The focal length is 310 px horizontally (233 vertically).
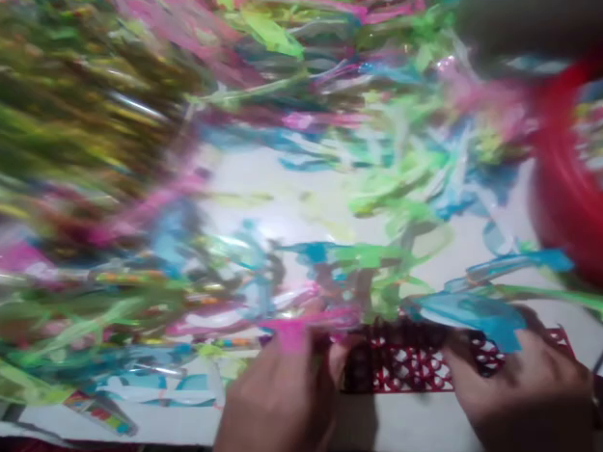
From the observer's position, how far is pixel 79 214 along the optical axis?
279 mm

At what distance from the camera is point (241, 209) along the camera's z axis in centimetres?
34.4

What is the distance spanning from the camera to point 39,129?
0.929 feet

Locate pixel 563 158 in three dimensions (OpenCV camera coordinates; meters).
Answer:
(0.171, -0.059, 0.179)

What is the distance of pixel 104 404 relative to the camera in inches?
10.49

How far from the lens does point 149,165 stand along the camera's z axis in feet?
1.18

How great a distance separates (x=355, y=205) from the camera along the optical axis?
317mm

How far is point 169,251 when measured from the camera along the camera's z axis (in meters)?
0.27

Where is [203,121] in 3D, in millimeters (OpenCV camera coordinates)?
(-110, -160, 382)

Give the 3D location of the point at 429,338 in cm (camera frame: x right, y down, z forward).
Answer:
(11.3, 13.2, 24.9)

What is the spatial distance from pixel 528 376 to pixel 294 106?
39.7 cm

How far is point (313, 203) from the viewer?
32.9cm

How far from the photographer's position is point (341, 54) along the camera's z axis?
33.9cm
